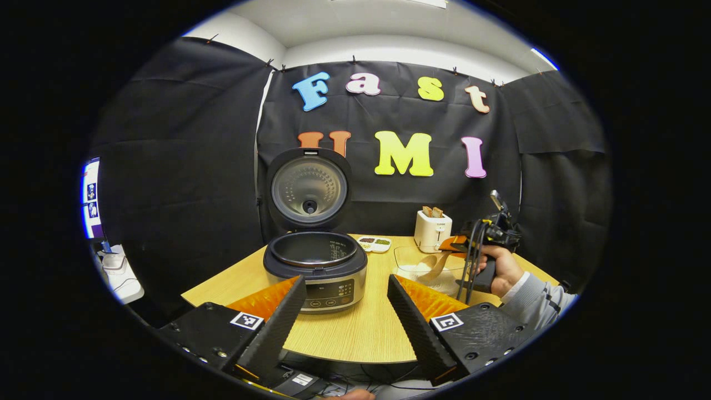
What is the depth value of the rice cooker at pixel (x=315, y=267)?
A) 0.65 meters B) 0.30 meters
B) 0.30 meters
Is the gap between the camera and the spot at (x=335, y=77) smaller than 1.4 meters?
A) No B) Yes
B) Yes
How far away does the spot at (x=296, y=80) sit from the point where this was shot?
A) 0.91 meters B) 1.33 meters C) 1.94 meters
A) 0.91 meters
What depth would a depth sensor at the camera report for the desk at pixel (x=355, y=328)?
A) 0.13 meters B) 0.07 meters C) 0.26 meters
C) 0.26 meters
